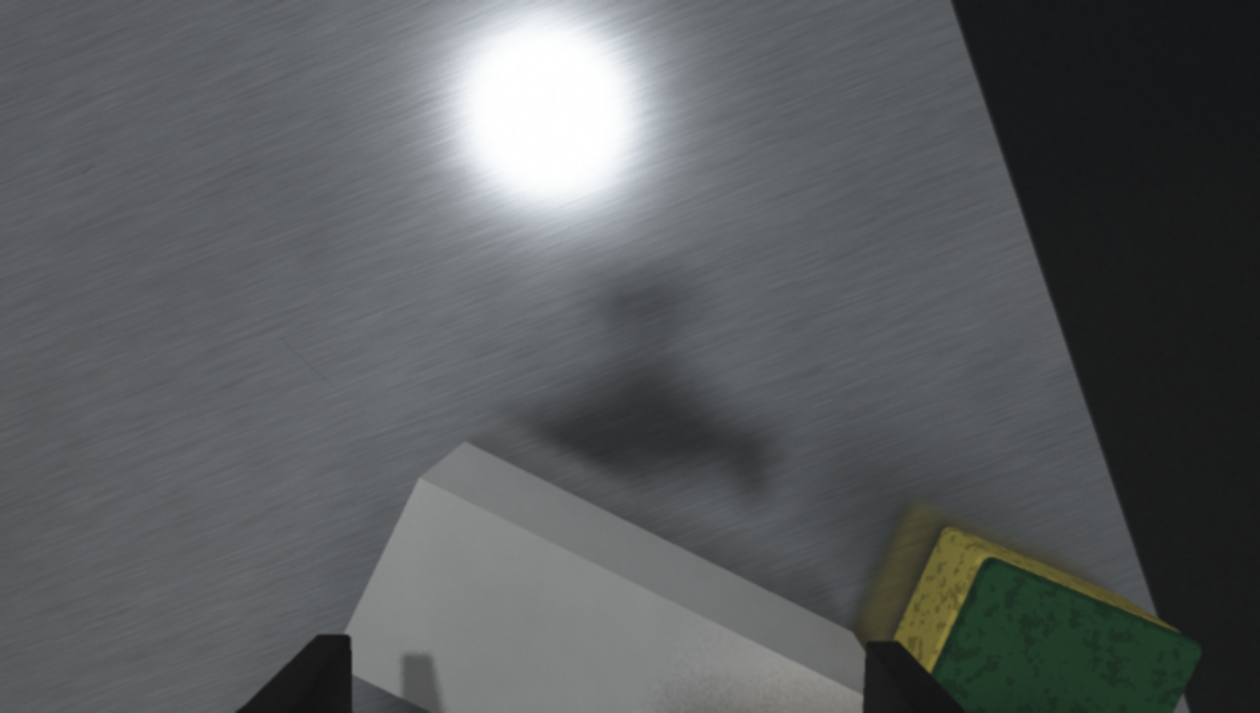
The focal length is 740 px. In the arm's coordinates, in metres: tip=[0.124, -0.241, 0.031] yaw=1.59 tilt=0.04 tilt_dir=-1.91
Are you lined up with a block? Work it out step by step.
Block: pixel (577, 612)
Spot straight below the gripper: (616, 604)
Gap right in the picture ≈ -0.010 m
Gap up in the picture ≈ -0.003 m
Picture right, in the arm's axes = (cos(yaw), sin(yaw)) = (cos(1.59), sin(1.59)) = (-0.019, 1.000)
Picture up, in the arm's axes = (-sin(yaw), cos(yaw)) = (-1.000, -0.019)
Move = gap right * picture right + gap up * picture up = -0.010 * (-0.019, 1.000) + (-0.003) * (-1.000, -0.019) = (0.003, -0.010) m
Target = tip + move = (0.124, -0.241) + (0.003, -0.010) = (0.127, -0.251) m
Length of the move = sqrt(0.003^2 + (-0.010)^2) = 0.010 m
Lined up (within 0.02 m)? 0.010 < 0.02, so yes
